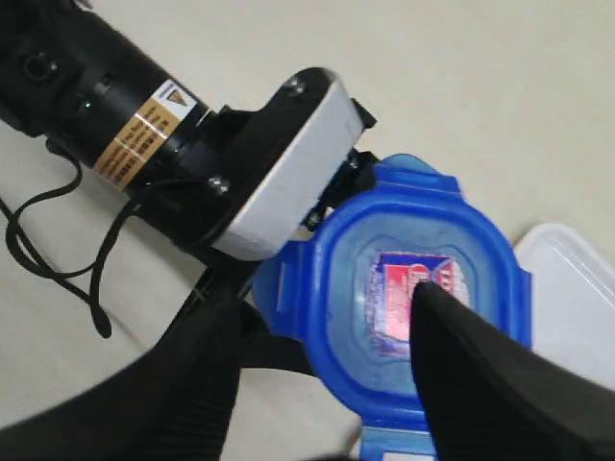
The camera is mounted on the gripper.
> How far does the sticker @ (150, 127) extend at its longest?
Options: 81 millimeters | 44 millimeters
44 millimeters
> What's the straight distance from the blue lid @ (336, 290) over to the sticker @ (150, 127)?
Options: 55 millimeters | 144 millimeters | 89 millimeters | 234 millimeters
89 millimeters
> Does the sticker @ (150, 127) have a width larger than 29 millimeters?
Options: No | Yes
No
